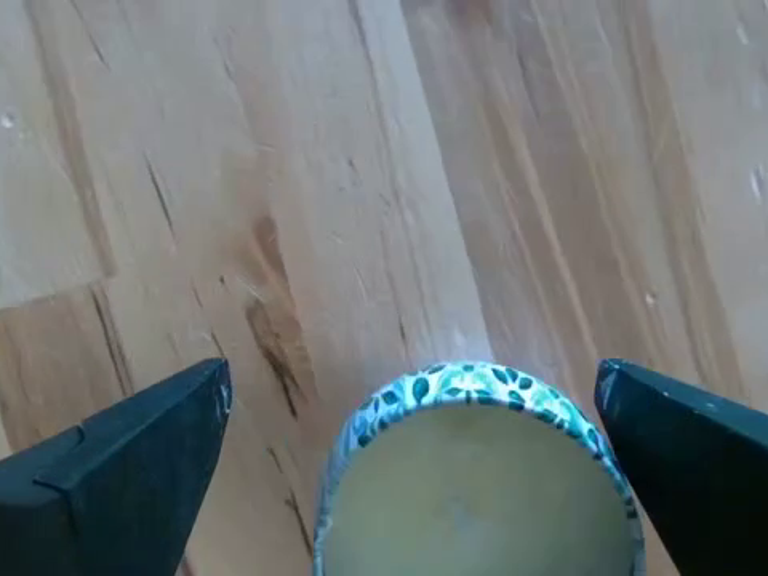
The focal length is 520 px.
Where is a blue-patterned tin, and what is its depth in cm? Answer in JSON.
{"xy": [476, 471], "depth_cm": 9.9}
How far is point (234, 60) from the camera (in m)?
0.131
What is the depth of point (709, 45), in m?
0.117
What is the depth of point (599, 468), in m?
0.096
